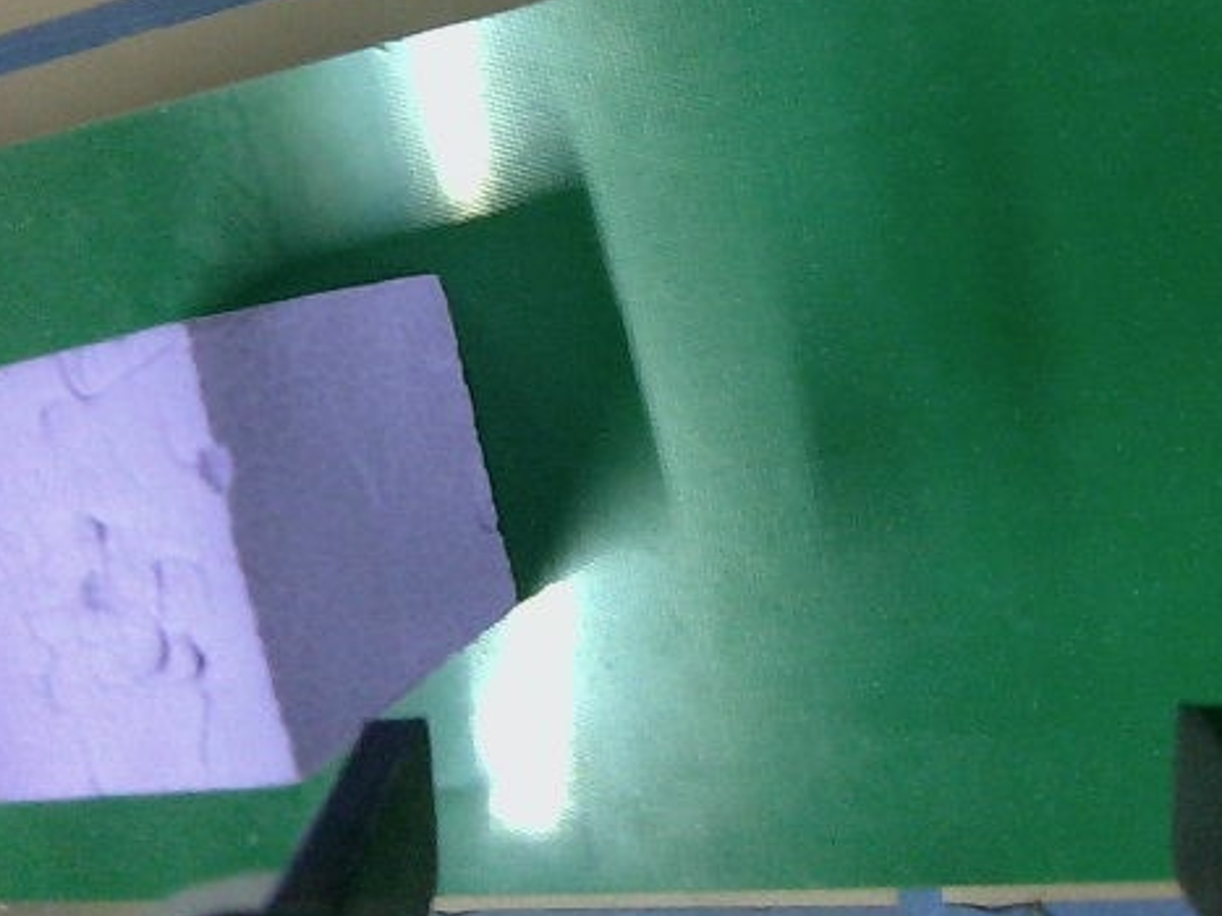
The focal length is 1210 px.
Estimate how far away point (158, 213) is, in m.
0.223
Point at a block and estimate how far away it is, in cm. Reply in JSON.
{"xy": [202, 550], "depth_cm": 15.6}
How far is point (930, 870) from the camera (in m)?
0.189
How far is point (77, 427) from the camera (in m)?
0.161
